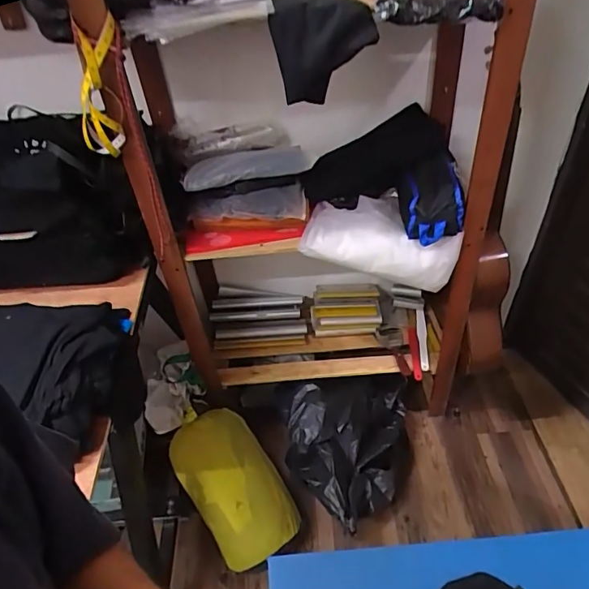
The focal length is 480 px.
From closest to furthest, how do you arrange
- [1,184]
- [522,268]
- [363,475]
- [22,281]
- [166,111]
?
[1,184]
[22,281]
[166,111]
[363,475]
[522,268]

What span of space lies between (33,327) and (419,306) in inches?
46.31

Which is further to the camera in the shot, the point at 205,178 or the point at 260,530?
the point at 260,530

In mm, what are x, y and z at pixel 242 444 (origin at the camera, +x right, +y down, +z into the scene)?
(-147, 430, 1361)

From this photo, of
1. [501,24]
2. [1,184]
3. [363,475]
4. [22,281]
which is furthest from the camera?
[363,475]

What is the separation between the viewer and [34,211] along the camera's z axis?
3.354 feet

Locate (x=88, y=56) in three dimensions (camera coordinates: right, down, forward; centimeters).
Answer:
(-36.3, -42.0, 84.5)

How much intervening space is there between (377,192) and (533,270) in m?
0.734

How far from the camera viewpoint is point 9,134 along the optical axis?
120.3cm

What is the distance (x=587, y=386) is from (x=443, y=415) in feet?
1.745

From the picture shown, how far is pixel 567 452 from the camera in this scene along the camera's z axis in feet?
5.176

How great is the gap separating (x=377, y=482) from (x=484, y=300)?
62.9 cm

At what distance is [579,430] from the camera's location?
5.378 ft

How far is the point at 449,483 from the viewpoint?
1.516 metres

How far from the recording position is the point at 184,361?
4.673 feet

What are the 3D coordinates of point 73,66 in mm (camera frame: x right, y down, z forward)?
(-519, -534, 1122)

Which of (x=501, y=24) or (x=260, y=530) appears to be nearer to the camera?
(x=501, y=24)

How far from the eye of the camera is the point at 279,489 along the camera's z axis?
1.326 meters

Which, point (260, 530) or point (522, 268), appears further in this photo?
point (522, 268)

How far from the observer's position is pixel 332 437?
4.686ft

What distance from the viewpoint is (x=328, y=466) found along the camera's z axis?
1353 mm

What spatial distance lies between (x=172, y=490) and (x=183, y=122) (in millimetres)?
1018

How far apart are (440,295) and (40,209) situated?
1.237 metres
